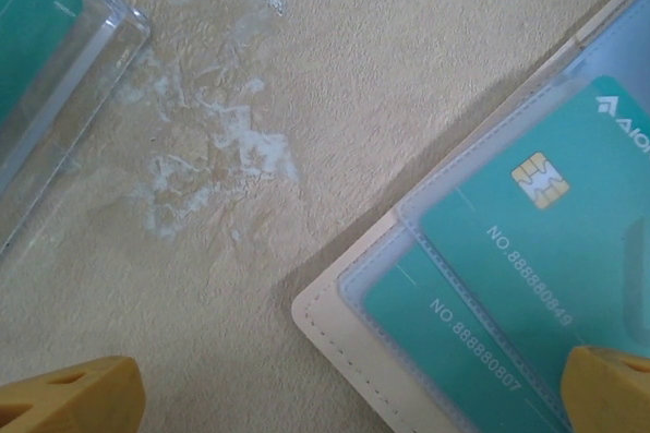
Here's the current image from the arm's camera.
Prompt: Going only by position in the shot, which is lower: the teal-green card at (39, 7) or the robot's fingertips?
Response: the robot's fingertips

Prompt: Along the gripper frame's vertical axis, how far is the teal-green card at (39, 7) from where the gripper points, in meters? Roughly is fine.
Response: 0.07 meters up

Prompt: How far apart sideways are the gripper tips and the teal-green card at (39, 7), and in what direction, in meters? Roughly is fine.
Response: 0.07 meters to the left

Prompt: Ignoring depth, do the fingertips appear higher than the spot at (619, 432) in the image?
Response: yes

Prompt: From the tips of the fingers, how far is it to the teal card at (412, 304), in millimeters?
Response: approx. 21 millimeters

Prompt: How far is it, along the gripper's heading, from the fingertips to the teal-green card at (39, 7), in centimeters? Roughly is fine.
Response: approx. 4 centimeters

